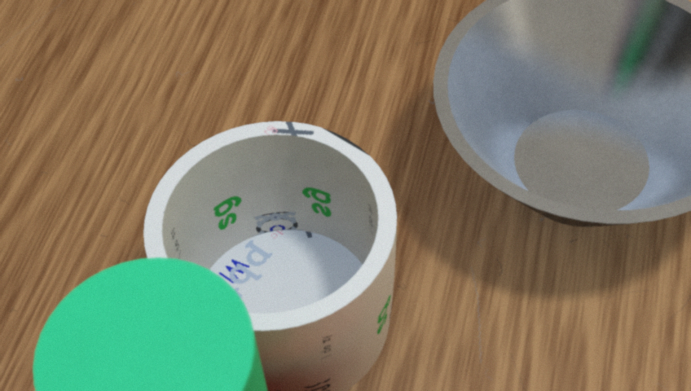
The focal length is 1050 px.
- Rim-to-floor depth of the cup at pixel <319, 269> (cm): 3.8
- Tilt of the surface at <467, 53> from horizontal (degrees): 58
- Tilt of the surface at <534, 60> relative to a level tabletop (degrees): 57
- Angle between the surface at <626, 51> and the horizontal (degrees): 57
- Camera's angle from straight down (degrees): 36
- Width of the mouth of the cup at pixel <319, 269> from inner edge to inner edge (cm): 4.8
